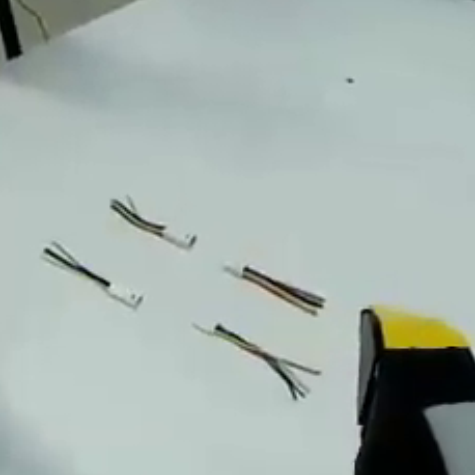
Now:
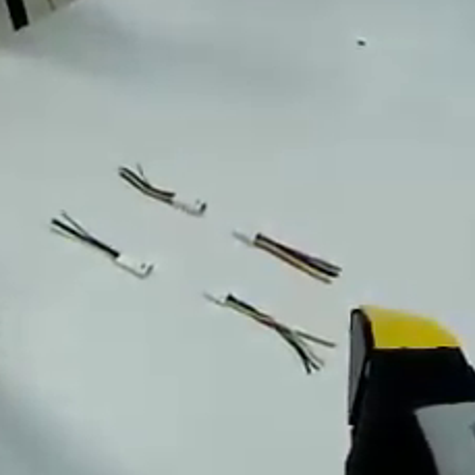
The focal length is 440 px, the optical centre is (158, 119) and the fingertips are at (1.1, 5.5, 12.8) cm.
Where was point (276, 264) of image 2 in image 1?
[263, 296]
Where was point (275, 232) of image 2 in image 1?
[262, 265]
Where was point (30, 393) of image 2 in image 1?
[21, 418]
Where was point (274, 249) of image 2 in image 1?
[261, 282]
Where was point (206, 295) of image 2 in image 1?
[195, 325]
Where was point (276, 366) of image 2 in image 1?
[264, 395]
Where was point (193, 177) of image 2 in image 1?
[183, 210]
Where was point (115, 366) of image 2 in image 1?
[105, 392]
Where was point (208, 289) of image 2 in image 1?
[197, 319]
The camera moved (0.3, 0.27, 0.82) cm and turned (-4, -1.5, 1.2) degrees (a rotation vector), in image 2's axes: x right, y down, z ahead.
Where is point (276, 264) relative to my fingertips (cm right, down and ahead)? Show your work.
Same point in image 1: (263, 296)
Lens distortion: too large to triangulate
Estimated depth ≈ 29.6 cm
Right of the camera ≈ 8.5 cm
Down from the camera ≈ 10.4 cm
Offset = (right, down, depth) - fingertips = (8.5, 10.4, 29.6) - (1.1, 5.5, 12.8) = (7.4, 4.9, 16.8) cm
Is that point where the fingertips would close? no
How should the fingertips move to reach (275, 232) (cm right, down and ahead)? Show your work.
Same point in image 1: (262, 265)
Lens distortion: too large to triangulate
Estimated depth ≈ 31.9 cm
Right of the camera ≈ 8.9 cm
Down from the camera ≈ 8.6 cm
Offset = (right, down, depth) - fingertips = (8.9, 8.6, 31.9) - (1.1, 5.5, 12.8) = (7.8, 3.1, 19.1) cm
Is that point where the fingertips would close? no
